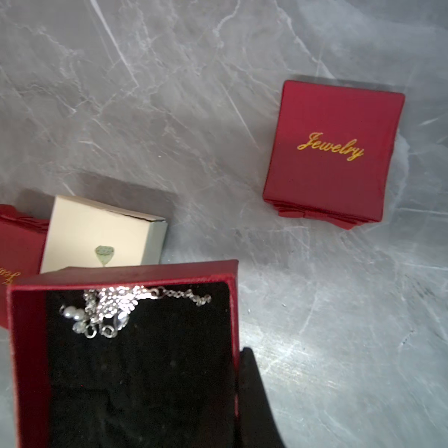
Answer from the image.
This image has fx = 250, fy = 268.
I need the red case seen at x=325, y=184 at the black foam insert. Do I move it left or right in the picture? Left
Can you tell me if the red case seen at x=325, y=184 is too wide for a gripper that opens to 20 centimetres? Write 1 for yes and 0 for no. 0
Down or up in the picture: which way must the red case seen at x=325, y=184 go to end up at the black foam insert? Down
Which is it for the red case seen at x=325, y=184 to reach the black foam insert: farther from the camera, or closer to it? Closer
